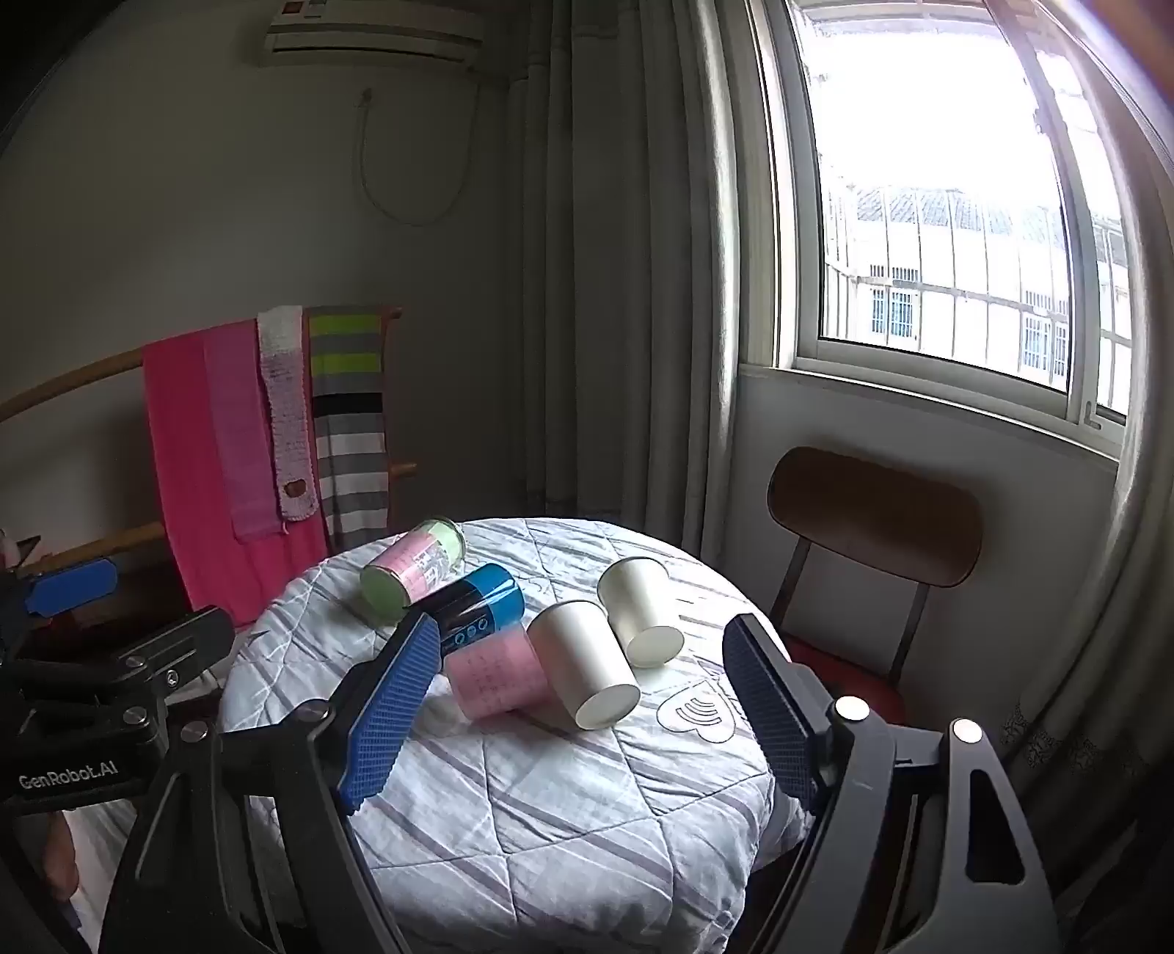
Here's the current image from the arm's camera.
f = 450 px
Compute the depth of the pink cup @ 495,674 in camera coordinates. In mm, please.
304 millimeters
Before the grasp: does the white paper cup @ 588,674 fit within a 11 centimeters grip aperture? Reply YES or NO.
YES
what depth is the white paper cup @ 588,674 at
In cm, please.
29.8 centimeters
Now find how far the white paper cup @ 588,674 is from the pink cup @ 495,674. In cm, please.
6.7 centimeters
